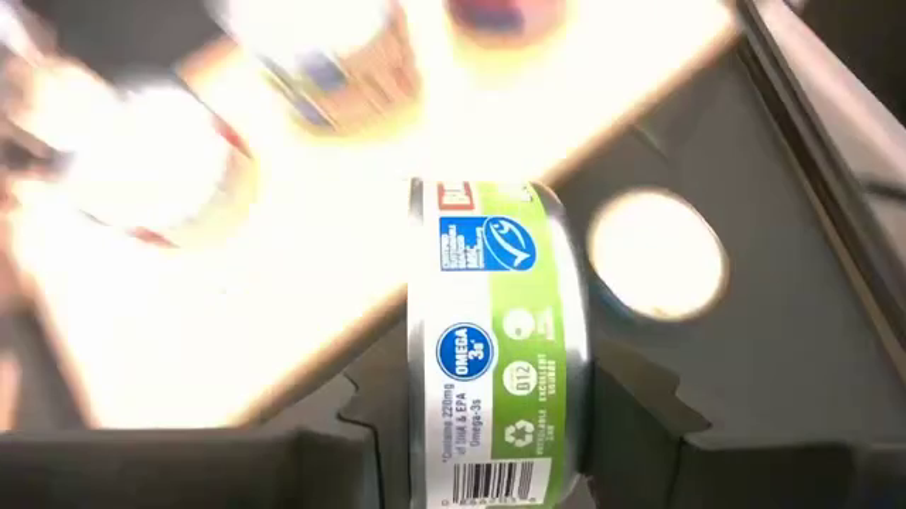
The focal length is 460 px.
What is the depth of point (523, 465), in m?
0.082
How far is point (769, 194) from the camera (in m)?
0.363
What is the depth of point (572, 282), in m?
0.087
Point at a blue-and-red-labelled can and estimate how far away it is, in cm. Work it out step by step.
Position in the image: (159, 176)
Edges: (95, 119), (236, 227)
Apparent size = √((236 − 95)² + (227 − 119)²) = 178 px
Real size ≈ 9.0 cm
Depth = focal length × real size ÷ apparent size = 460 × 9.0 ÷ 178 = 23.3 cm
